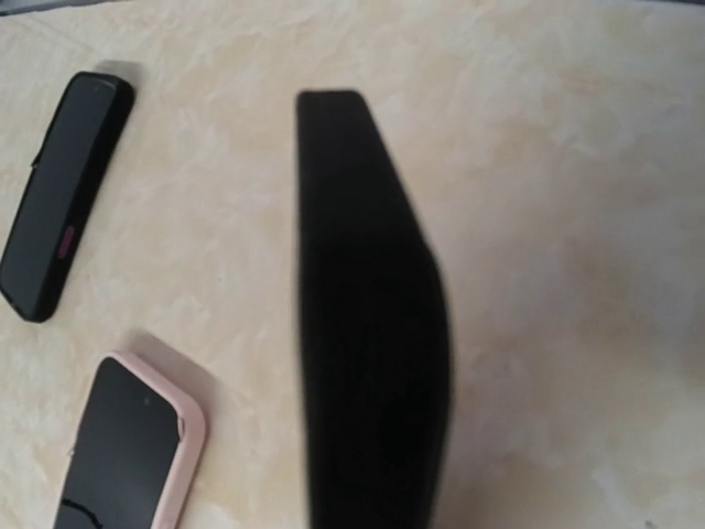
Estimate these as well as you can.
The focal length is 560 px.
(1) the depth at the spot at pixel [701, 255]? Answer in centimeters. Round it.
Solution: 14 centimeters
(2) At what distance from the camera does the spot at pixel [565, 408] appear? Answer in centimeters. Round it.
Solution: 15 centimeters
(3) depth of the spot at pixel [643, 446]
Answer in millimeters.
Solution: 134 millimeters
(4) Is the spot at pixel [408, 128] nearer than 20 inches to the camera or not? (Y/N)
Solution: Y
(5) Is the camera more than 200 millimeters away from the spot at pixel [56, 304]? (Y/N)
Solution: Y
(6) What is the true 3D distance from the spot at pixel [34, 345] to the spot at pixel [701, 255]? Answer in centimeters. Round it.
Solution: 33 centimeters
